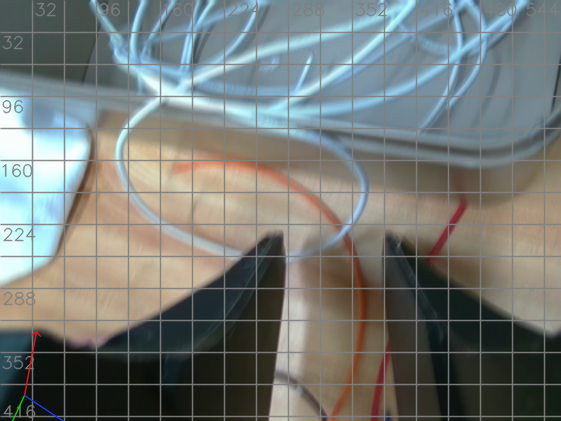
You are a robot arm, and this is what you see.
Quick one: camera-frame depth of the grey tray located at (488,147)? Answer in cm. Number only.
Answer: 9.7
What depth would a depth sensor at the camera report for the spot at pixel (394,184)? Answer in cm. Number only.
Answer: 14.7
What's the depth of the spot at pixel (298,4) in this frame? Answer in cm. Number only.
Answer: 18.2
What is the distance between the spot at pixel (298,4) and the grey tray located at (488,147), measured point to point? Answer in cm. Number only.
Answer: 11.4
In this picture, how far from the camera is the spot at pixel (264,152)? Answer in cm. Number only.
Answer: 15.4
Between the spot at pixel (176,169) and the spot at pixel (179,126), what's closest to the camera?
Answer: spot at pixel (179,126)
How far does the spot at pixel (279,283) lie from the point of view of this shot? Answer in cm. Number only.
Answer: 13.9
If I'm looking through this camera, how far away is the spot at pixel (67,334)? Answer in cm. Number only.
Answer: 19.9
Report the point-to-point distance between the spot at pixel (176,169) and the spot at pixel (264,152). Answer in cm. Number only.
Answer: 5.3
